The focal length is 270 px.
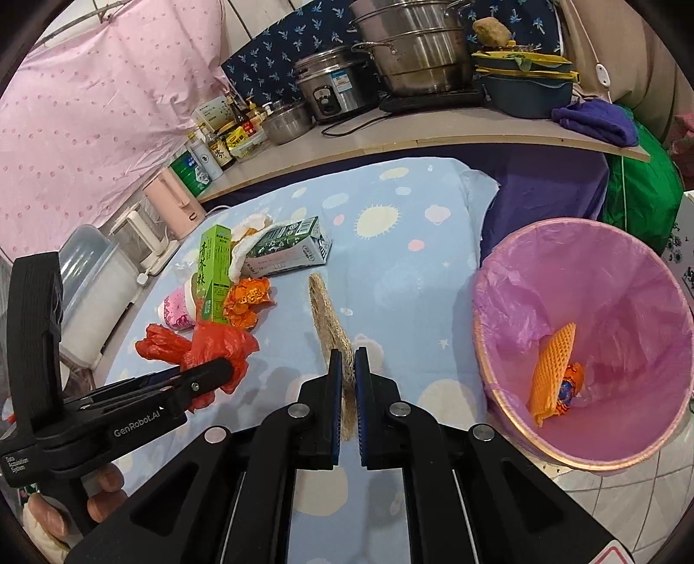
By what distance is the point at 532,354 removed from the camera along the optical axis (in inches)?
8.64

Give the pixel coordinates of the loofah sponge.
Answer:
(331,329)

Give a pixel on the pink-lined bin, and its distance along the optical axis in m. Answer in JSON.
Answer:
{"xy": [490, 346], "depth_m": 0.176}

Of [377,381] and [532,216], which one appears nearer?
[377,381]

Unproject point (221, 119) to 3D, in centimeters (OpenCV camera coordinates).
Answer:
(-60.4, -82.1, 98.0)

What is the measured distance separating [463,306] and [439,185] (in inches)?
8.70

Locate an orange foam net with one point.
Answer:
(554,365)

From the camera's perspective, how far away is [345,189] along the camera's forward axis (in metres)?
0.442

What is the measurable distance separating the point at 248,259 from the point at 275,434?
0.312m

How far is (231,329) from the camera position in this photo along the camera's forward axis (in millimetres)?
186

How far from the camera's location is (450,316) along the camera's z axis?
233 mm

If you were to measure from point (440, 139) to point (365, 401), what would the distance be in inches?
19.06

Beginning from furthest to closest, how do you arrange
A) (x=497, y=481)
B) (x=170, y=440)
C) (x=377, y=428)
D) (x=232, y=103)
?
(x=232, y=103)
(x=170, y=440)
(x=377, y=428)
(x=497, y=481)

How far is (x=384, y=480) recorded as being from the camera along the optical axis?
0.530 ft

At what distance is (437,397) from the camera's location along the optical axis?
19.1 cm

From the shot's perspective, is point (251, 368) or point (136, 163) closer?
point (251, 368)

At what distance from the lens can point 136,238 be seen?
0.774 metres

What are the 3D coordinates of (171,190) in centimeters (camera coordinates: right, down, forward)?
(-56.6, -32.2, 67.5)

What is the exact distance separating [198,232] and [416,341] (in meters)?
0.649

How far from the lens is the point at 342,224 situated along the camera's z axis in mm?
375
